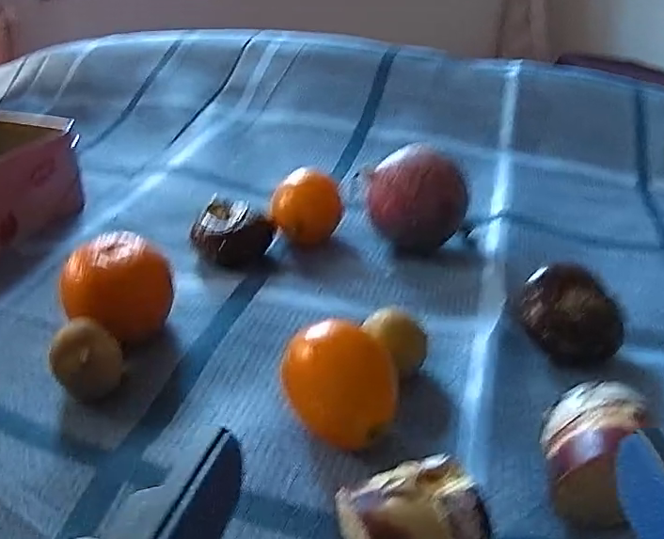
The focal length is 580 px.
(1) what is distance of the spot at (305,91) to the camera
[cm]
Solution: The camera is 44.4 centimeters from the spot at (305,91).
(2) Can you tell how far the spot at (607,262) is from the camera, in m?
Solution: The spot at (607,262) sits about 0.273 meters away.
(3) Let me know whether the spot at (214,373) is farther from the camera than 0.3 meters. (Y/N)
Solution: N
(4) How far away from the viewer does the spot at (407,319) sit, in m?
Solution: Estimated at 0.198 meters.
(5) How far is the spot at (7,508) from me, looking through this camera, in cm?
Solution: Roughly 14.5 centimeters from the viewpoint.
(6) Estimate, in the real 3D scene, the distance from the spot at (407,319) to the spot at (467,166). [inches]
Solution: Roughly 8.2 inches in a straight line.
